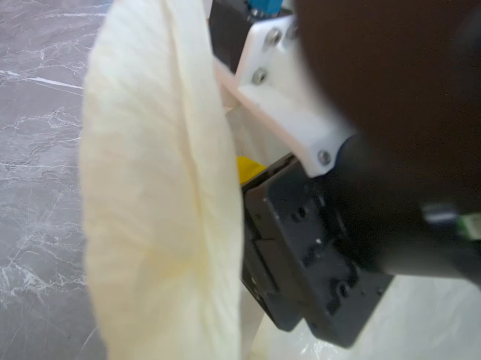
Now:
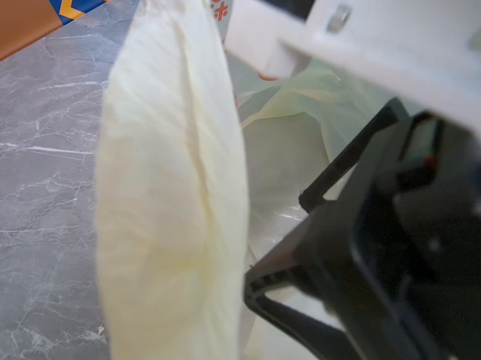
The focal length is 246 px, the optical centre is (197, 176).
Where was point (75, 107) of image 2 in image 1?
[85, 39]
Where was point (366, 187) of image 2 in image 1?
moved
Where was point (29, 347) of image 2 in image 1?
[21, 285]
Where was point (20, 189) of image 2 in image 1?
[20, 121]
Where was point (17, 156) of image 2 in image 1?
[18, 86]
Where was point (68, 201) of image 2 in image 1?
[71, 140]
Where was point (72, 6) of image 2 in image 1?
out of view
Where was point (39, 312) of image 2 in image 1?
[33, 251]
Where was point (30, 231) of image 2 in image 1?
[28, 166]
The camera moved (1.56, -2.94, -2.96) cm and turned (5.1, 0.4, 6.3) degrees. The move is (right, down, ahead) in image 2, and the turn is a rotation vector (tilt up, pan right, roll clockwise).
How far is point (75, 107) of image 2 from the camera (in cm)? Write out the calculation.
In image 1: (85, 39)
Lens distortion: small, but non-square pixels can throw off triangulation
Estimated depth ~ 40.0 cm
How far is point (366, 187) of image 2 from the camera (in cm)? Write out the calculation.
In image 1: it moved, so can't triangulate
Estimated depth ~ 6.5 cm
